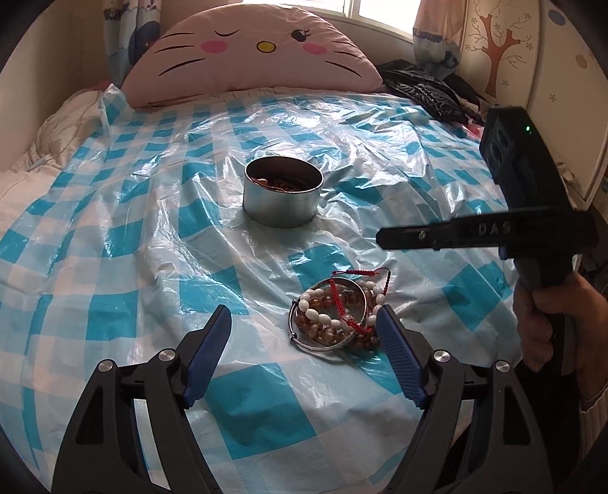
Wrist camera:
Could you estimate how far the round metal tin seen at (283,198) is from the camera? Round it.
Its depth is about 10 inches.
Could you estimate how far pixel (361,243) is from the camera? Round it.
Its depth is about 10 inches.
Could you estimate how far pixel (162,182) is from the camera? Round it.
Its depth is about 12 inches.
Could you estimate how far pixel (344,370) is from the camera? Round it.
Its depth is about 6 inches.
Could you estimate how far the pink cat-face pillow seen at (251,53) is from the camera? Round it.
Its depth is about 25 inches.
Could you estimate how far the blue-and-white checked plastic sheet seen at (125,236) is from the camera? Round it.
Its depth is about 9 inches.
